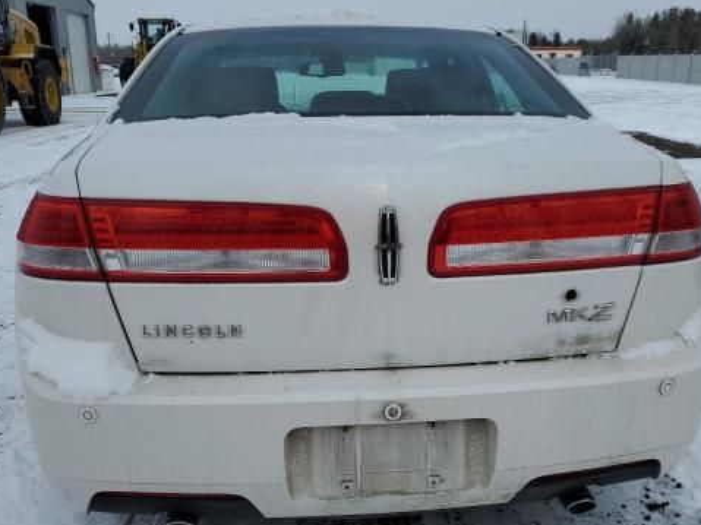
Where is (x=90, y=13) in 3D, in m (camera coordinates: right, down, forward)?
(-10.66, -10.18, 29.02)

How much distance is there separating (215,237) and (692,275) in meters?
1.09

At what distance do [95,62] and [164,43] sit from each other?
28.7m

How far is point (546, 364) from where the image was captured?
1.52 m

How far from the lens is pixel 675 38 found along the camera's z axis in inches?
2844

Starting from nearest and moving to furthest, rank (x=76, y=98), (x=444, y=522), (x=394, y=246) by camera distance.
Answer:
1. (x=394, y=246)
2. (x=444, y=522)
3. (x=76, y=98)

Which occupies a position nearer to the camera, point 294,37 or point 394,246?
point 394,246

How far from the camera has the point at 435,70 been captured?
2.30 meters

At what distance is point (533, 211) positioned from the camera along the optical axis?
1469mm

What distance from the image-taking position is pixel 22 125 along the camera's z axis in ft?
47.1

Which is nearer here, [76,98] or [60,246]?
[60,246]

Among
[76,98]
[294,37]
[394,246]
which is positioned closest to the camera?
[394,246]

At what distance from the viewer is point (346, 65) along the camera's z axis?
2.40 meters

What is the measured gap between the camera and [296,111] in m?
1.99

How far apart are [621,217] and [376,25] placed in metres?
1.40

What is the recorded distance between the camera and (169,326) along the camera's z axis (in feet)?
4.77

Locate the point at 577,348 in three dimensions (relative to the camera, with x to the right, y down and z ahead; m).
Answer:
(0.50, 0.19, 1.53)

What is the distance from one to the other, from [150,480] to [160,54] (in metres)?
1.48

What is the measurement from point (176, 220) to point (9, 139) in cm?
1144

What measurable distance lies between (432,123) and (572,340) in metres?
0.67

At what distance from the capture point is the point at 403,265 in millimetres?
1437

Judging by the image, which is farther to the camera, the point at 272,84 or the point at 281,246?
the point at 272,84

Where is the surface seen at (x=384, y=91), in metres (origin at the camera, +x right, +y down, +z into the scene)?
(0.11, -0.55, 2.23)
